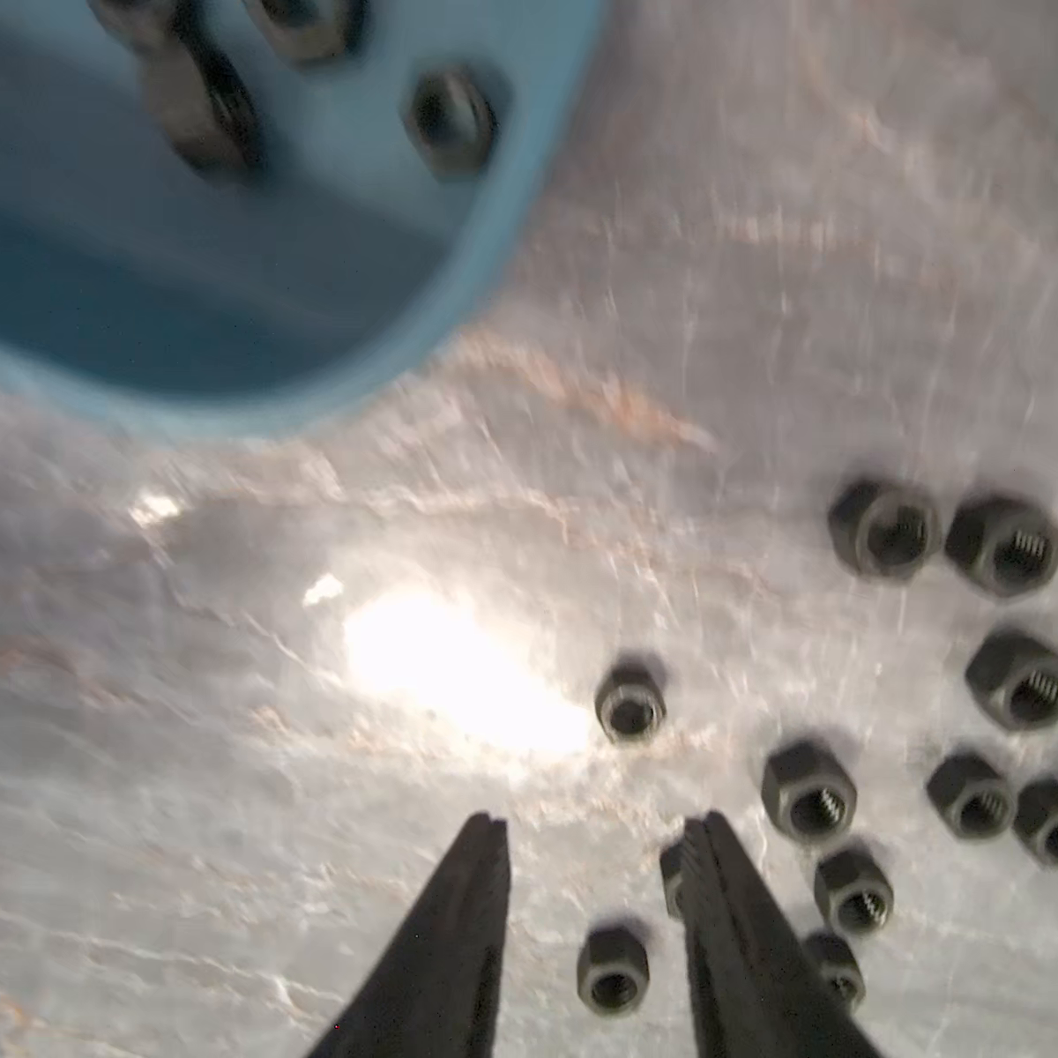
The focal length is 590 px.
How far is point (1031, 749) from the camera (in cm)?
18.7
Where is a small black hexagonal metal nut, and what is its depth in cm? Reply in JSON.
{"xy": [807, 784], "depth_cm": 16.8}
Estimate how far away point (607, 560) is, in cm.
16.3
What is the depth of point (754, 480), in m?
0.16
